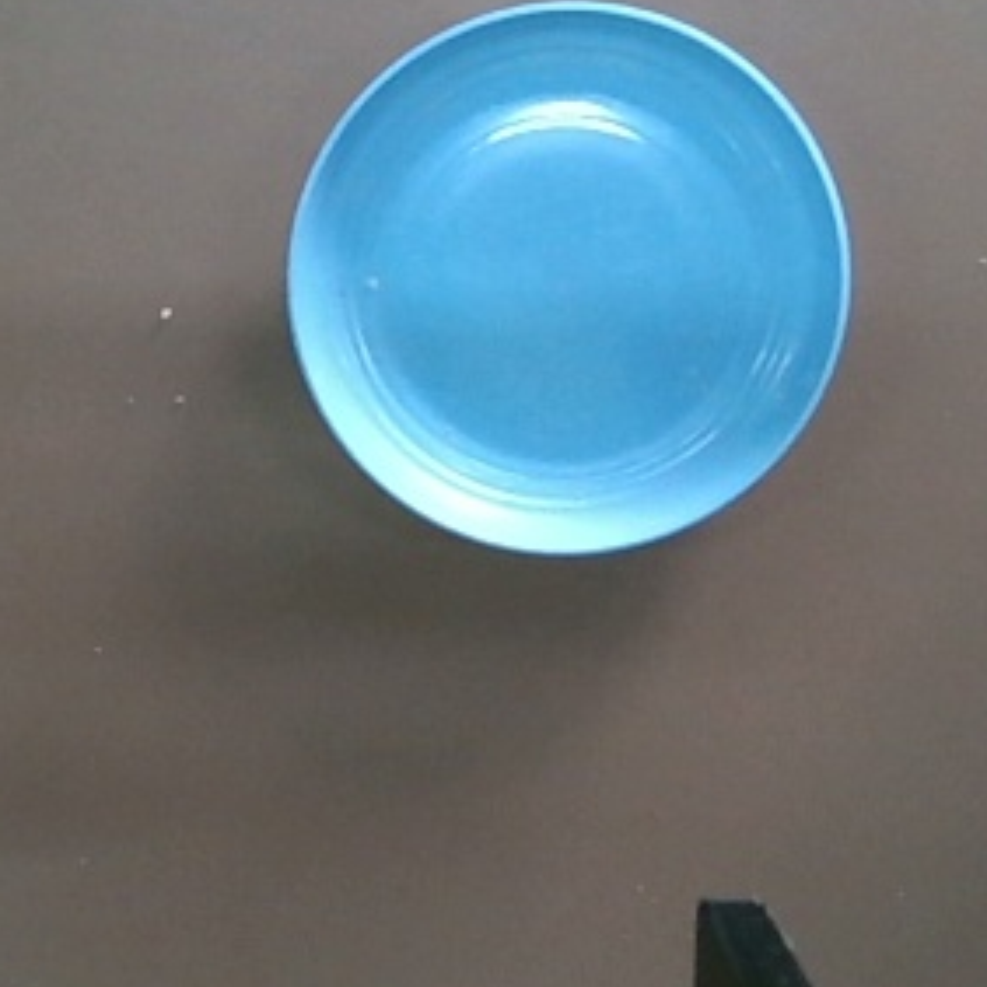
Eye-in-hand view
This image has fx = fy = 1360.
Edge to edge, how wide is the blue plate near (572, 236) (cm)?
19.8 centimetres
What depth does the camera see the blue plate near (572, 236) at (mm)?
496 millimetres
